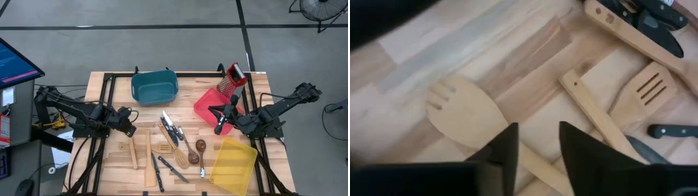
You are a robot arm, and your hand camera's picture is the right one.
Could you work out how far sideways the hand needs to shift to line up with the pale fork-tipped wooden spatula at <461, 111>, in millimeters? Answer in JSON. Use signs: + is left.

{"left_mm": 80}

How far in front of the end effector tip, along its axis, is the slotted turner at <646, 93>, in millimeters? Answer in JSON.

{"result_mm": 151}

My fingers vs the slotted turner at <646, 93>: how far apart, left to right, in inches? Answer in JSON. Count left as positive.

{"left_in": -7}

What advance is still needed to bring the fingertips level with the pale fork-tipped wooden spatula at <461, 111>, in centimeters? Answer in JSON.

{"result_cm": 8}

